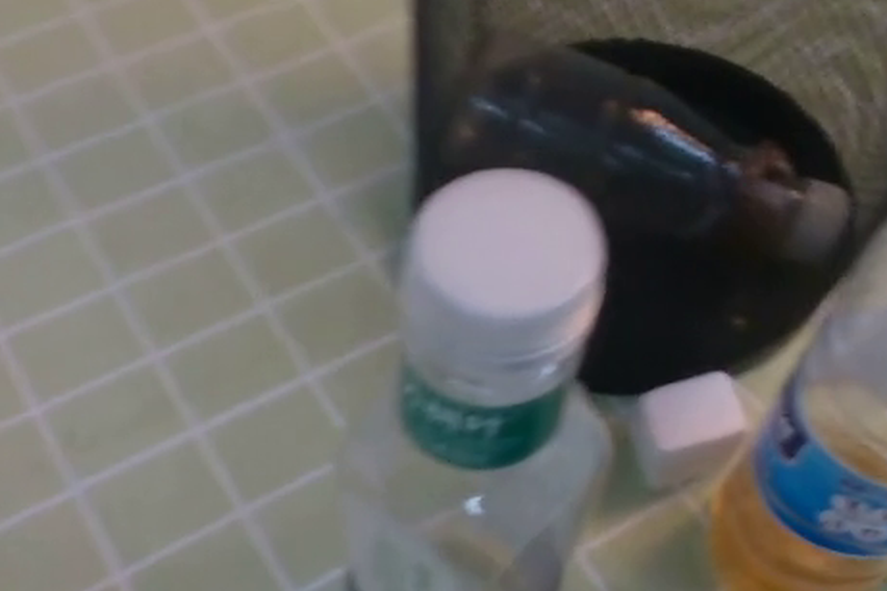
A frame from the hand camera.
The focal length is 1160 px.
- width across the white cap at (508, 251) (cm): 3.9
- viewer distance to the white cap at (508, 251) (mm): 229
